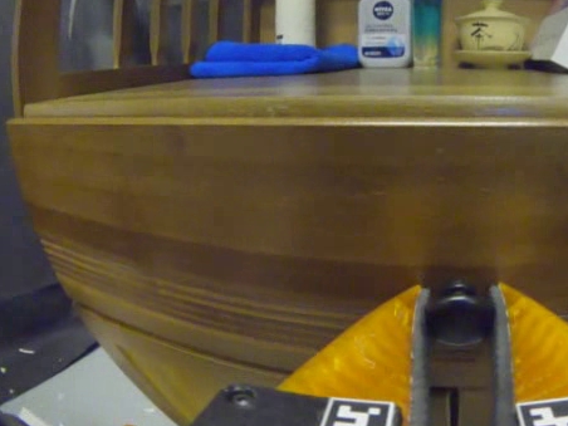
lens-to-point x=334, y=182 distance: 14.0 centimetres
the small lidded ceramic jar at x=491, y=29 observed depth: 30.7 centimetres
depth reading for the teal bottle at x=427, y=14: 36.7 centimetres
